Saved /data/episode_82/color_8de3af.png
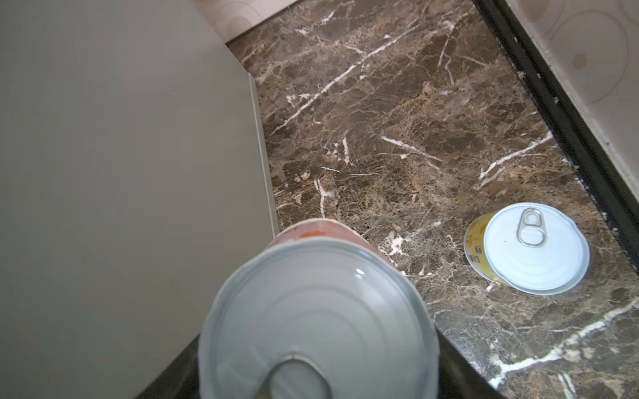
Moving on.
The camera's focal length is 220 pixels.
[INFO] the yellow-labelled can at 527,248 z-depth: 0.202 m
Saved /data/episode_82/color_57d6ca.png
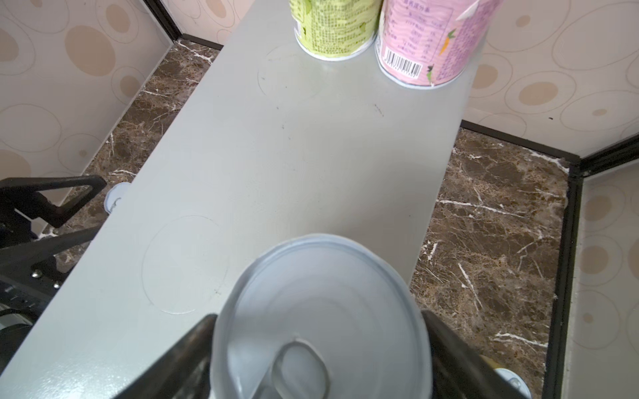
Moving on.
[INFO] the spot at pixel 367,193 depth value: 0.155 m
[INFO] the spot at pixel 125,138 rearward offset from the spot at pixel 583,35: 0.254 m
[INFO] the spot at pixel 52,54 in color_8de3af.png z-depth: 0.130 m
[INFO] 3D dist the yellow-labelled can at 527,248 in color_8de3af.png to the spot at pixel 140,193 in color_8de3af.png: 0.320 m
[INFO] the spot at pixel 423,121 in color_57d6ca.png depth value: 0.168 m
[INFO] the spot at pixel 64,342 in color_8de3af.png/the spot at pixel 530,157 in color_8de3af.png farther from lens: The spot at pixel 530,157 in color_8de3af.png
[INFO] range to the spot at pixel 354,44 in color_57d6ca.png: 0.181 m
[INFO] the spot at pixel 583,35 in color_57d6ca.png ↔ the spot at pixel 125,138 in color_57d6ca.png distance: 0.982 m
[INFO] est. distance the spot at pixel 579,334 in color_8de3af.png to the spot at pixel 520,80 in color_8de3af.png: 0.284 m
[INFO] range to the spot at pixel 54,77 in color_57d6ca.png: 0.527 m
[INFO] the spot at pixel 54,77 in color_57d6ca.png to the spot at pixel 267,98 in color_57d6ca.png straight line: 0.701 m
